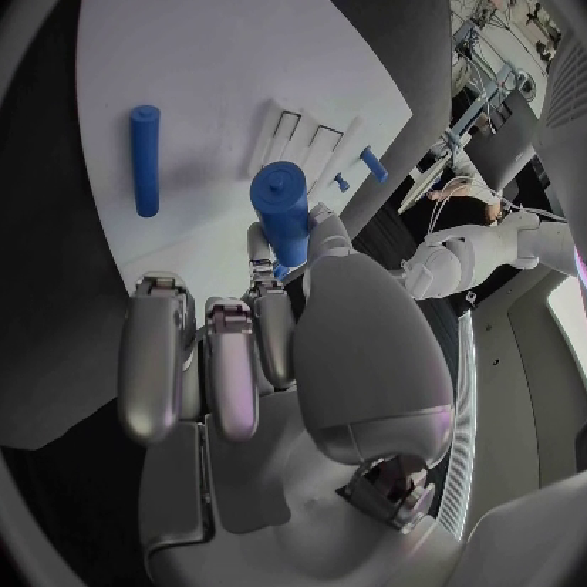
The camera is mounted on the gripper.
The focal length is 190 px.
Report the depth value at the surface at (201, 130). (Unit: centimeters) Answer in a sentence. The estimated depth of the surface at (201, 130) from the camera is 9.0cm.
dist the surface at (351, 77) to the surface at (275, 124) (centimeters)? Answer in a sentence. From the surface at (351, 77) to the surface at (275, 124) it is 8.5cm.
Estimate depth: the surface at (456, 344). (Unit: centimeters) Tell me briefly. The surface at (456, 344) is at a depth of 200.2cm.
Between the surface at (235, 135) and the surface at (198, 212), which is further from where the shot was taken? Answer in a sentence. Of the surface at (198, 212) and the surface at (235, 135), the one sitting further away is the surface at (198, 212).
Given 4cm, is the surface at (275, 124) nearer the camera than that? Write 1 for yes and 0 for no. 0
The surface at (427, 135) closer than 89cm to the lens? Write 1 for yes and 0 for no. 1
Work out how far the surface at (351, 77) is from the camera's viewpoint. (Unit: centimeters) Answer in a sentence. The surface at (351, 77) has a depth from the camera of 11.7cm.
